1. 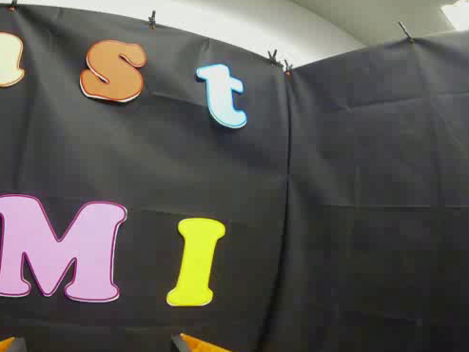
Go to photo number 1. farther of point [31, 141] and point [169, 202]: Point [169, 202]
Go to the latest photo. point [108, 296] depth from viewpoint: 0.72 m
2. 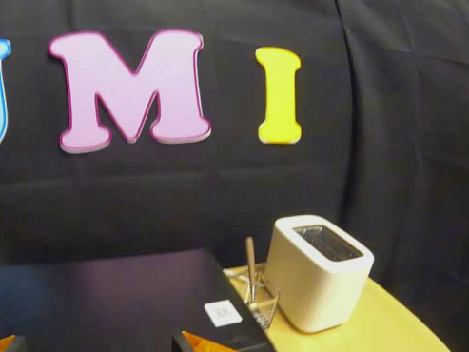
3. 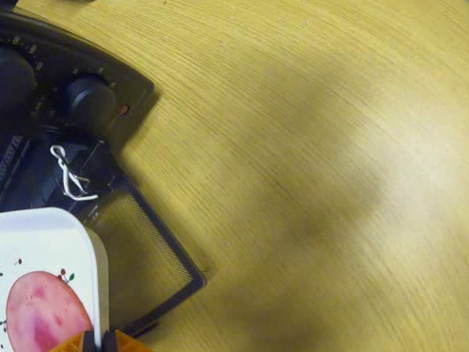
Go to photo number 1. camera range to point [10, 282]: 0.58 m
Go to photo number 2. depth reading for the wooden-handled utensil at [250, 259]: 0.56 m
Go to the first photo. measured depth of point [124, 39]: 0.91 m
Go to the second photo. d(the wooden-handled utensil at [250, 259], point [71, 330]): 0.37 m
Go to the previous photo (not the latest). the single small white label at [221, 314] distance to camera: 0.30 m
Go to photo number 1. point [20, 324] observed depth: 0.57 m
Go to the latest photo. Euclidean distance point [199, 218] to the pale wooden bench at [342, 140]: 0.13 m
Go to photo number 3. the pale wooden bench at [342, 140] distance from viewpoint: 0.21 m
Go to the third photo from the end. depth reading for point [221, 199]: 0.98 m
